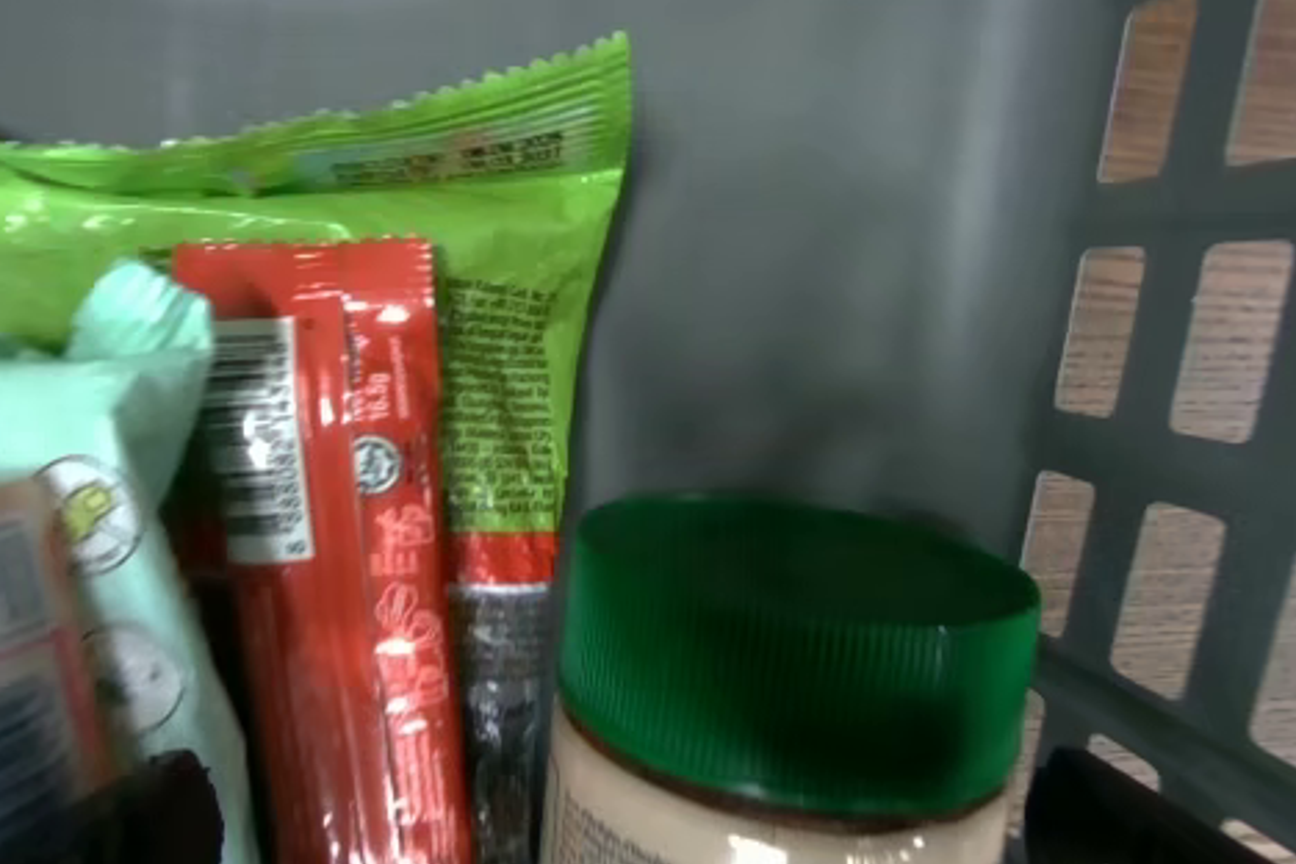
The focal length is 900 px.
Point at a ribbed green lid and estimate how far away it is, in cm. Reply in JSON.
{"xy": [796, 666], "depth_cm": 10.2}
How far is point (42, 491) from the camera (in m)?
0.094
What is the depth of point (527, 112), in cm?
12.3
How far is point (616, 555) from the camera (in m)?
0.118
